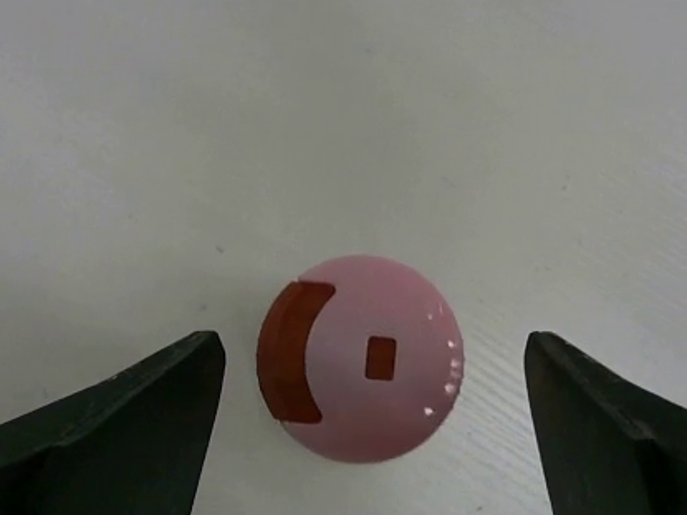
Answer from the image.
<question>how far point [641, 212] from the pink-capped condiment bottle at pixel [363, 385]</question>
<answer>I'd say 7.2 inches.</answer>
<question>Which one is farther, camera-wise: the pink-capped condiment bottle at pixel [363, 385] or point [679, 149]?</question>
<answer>Point [679, 149] is farther.</answer>
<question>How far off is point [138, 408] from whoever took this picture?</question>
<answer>Somewhere near 4.2 inches.</answer>
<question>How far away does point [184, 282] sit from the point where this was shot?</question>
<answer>9.9 inches.</answer>
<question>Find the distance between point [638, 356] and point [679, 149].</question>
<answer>My estimate is 3.7 inches.</answer>
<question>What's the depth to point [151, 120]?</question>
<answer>The camera is 10.5 inches from point [151, 120].</answer>
